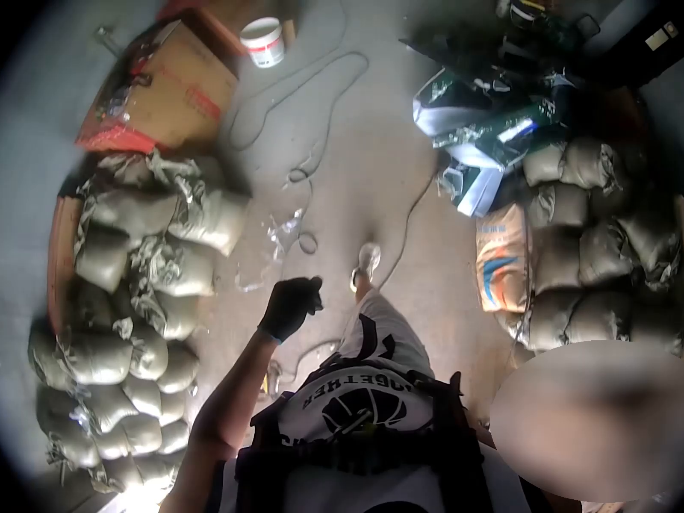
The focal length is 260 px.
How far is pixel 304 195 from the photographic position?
4.811 feet

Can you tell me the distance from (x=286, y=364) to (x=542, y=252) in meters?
1.548

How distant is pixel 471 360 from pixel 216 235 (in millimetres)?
1633

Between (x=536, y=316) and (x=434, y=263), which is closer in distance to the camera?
(x=536, y=316)

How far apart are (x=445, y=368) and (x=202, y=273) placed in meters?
1.517

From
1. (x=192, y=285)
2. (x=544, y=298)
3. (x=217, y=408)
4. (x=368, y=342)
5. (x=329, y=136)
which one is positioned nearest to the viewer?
(x=217, y=408)

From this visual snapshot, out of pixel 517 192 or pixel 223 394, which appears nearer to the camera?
pixel 223 394

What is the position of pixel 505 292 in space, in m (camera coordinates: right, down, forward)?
(0.823, 0.183, 1.136)

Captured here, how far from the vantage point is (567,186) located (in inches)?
39.02

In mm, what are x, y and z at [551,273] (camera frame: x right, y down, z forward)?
(1073, 86, 1031)

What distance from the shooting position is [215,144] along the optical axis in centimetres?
144.5

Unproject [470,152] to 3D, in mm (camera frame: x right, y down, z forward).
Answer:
(710, -586, 1262)

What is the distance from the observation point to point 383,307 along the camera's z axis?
79.8 centimetres

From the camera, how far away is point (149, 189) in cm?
110.6

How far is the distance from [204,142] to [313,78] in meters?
0.851

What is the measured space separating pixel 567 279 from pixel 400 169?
1117 mm

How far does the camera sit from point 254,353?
0.402 m

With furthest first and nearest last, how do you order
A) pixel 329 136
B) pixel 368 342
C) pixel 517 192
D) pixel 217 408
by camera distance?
pixel 329 136
pixel 517 192
pixel 368 342
pixel 217 408

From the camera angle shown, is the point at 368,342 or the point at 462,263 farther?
the point at 462,263

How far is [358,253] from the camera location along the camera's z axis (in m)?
1.424

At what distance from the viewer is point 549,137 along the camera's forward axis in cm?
97.9

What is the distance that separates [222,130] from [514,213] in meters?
1.815

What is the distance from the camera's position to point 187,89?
1.106 metres
